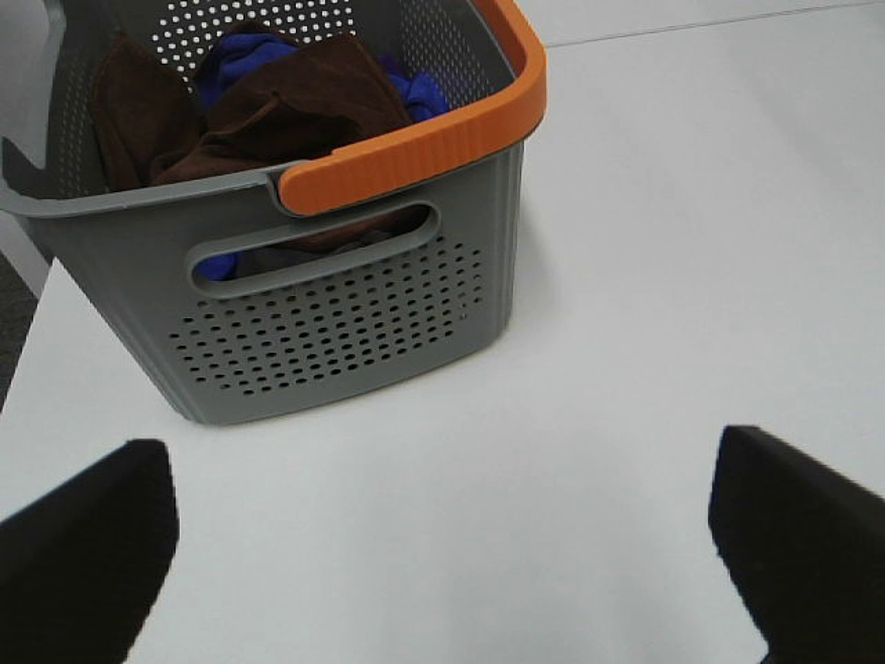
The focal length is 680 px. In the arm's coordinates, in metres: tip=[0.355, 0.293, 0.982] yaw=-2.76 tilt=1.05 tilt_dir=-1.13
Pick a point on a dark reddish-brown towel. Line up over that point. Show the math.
Dark reddish-brown towel: pixel (289, 104)
Going straight down, the gripper lands: below the picture
Gap right in the picture: about -0.110 m
Gap up in the picture: about 0.338 m
Picture right, in the arm's axes = (cos(yaw), sin(yaw)) = (cos(-2.76), sin(-2.76)) = (-0.928, -0.372)
Picture up, in the arm's axes = (-sin(yaw), cos(yaw)) = (0.372, -0.928)
Move = gap right * picture right + gap up * picture up = -0.110 * (-0.928, -0.372) + 0.338 * (0.372, -0.928) = (0.228, -0.273) m
Goal = tip + move = (0.355, 0.293) + (0.228, -0.273) = (0.583, 0.020) m
Length of the move = sqrt(0.228^2 + (-0.273)^2) = 0.356 m
Lined up already (within 0.02 m)? 0.356 >= 0.02, so no
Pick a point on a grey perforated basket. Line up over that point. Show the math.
Grey perforated basket: pixel (332, 317)
Going straight down, the gripper lands: below the picture
Gap right in the picture: about -0.069 m
Gap up in the picture: about 0.173 m
Picture right, in the arm's axes = (cos(yaw), sin(yaw)) = (cos(-2.76), sin(-2.76)) = (-0.928, -0.372)
Picture up, in the arm's axes = (-sin(yaw), cos(yaw)) = (0.372, -0.928)
Move = gap right * picture right + gap up * picture up = -0.069 * (-0.928, -0.372) + 0.173 * (0.372, -0.928) = (0.128, -0.135) m
Goal = tip + move = (0.355, 0.293) + (0.128, -0.135) = (0.483, 0.158) m
Length of the move = sqrt(0.128^2 + (-0.135)^2) = 0.186 m
Lined up already (within 0.02 m)? 0.186 >= 0.02, so no
